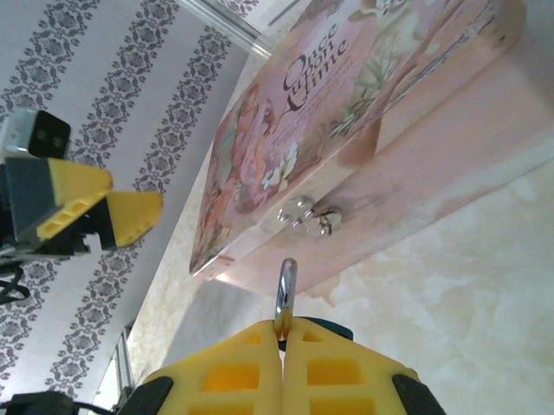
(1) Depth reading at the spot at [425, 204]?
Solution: Approx. 184 mm.
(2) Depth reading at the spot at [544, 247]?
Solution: Approx. 147 mm.
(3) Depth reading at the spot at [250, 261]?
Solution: Approx. 230 mm.
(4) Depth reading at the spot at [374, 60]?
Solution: Approx. 155 mm.
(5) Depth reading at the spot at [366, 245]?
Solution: Approx. 217 mm.
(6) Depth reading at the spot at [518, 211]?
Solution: Approx. 162 mm.
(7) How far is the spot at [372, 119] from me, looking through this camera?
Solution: Approx. 139 mm.
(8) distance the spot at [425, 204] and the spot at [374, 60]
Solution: Approx. 80 mm.
